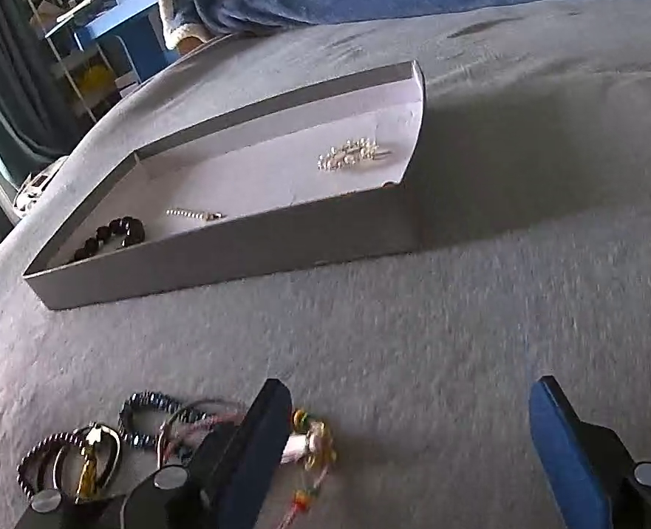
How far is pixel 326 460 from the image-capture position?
0.463 ft

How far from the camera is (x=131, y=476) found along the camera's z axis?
0.545ft

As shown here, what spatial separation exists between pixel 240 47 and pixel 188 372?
882 mm

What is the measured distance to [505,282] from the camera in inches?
6.87

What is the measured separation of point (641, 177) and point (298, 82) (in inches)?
16.74

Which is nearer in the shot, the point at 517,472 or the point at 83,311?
the point at 517,472

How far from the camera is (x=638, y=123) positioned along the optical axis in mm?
231

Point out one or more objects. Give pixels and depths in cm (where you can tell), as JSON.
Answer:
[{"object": "short pearl strand", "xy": [194, 214]}, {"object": "shallow grey box", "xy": [235, 253], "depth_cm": 22.9}, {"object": "black bead bracelet", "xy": [113, 236]}]

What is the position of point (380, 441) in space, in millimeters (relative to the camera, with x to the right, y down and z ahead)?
(17, 59, 142)

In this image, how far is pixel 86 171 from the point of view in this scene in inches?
22.47

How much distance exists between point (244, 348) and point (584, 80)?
0.324m

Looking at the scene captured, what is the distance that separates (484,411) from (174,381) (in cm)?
13.9

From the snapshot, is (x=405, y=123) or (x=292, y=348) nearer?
(x=292, y=348)

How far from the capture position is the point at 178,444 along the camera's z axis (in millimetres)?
168

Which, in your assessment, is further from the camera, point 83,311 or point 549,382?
point 83,311

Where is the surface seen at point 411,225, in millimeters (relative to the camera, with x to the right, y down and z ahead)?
(38, -17, 200)

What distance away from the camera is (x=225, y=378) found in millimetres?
191

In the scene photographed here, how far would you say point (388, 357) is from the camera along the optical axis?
0.169 m
